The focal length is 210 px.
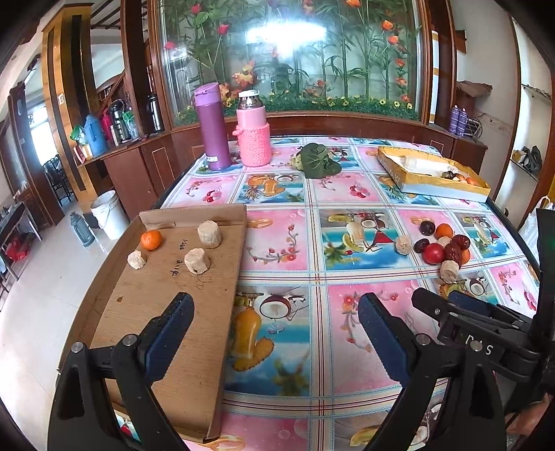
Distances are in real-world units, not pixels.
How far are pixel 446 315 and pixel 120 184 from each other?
6.176 ft

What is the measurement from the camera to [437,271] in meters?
0.233

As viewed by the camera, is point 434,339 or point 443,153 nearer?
point 434,339

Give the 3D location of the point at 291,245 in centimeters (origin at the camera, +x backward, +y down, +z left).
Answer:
(-29.8, 1.6, -2.1)

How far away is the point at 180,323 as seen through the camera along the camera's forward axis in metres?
0.089

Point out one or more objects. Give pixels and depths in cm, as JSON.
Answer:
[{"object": "cardboard tray", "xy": [144, 295], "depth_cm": 23.5}]

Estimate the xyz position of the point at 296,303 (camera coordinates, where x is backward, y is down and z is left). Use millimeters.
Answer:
(-226, 77, -22)

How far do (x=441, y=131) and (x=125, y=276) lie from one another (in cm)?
176.5

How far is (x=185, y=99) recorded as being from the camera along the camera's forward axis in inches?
45.76

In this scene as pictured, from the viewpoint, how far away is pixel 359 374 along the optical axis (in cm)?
15.7

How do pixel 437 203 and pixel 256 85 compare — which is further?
pixel 256 85

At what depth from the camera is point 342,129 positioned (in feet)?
3.923

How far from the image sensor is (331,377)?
160 millimetres

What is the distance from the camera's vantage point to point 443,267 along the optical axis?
216 millimetres

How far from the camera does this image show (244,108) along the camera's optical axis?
1.367ft

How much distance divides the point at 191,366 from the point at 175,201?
1.130 feet

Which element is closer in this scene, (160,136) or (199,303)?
(199,303)

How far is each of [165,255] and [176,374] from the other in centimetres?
18.1
